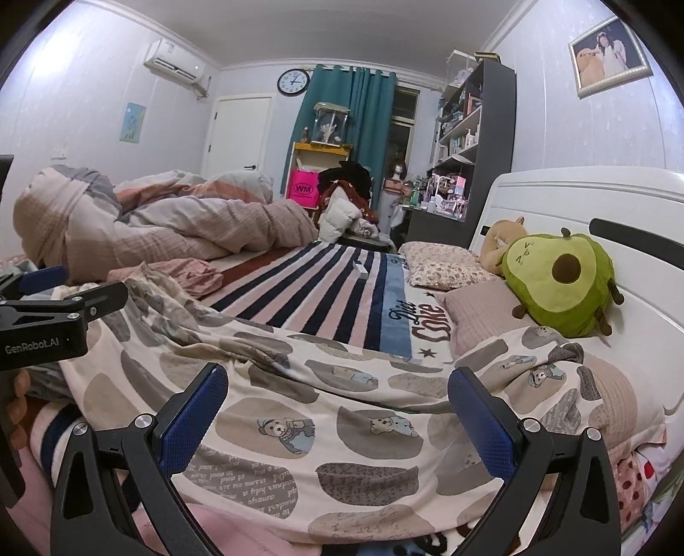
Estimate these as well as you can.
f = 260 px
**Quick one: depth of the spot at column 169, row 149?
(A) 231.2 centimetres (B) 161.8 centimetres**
A

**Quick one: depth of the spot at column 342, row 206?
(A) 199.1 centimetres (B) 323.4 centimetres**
A

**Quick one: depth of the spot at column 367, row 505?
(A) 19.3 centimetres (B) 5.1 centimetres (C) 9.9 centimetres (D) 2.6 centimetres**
A

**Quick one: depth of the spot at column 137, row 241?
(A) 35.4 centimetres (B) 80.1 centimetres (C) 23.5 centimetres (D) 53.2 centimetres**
D

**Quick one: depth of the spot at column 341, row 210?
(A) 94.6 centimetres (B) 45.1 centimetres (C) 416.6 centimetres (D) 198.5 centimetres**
D

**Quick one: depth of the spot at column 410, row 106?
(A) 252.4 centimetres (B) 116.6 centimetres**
A

